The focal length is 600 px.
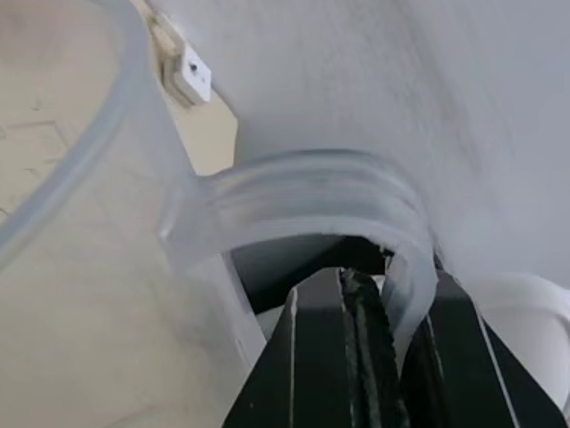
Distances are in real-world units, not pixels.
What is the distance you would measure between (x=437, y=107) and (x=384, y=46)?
4.67 inches

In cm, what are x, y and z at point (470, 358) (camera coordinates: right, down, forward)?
(2.1, 1.6, 6.5)

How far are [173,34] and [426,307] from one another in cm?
69.8

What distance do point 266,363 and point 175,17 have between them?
2.367 feet

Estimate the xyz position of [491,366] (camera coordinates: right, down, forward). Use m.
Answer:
(0.023, 0.017, 0.064)

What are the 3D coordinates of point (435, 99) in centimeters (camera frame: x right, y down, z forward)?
(20.7, -15.6, 80.7)

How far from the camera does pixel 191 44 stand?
0.76 meters

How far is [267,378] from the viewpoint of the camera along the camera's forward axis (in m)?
0.06

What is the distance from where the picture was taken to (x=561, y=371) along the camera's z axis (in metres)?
0.70

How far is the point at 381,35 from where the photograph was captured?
0.75 metres

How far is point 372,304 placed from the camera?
75 mm

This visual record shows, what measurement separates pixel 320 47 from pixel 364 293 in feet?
2.38

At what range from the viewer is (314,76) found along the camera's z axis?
2.603 feet

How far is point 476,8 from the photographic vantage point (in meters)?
0.72

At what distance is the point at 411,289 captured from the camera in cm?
7.2

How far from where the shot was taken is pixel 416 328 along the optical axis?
71 mm
